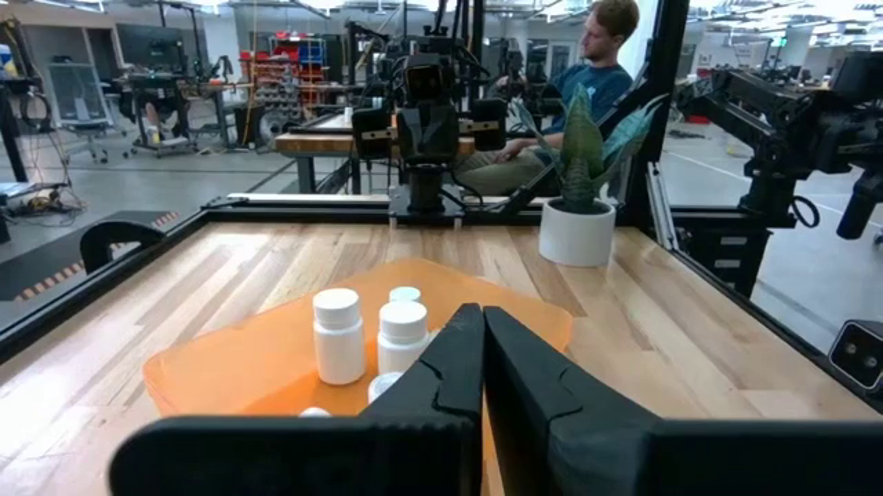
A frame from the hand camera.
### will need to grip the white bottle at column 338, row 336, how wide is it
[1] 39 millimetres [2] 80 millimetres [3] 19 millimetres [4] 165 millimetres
1

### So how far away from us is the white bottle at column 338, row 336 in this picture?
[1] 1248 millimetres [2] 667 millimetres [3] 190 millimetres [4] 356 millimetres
4

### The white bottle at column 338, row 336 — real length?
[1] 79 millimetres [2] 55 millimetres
1

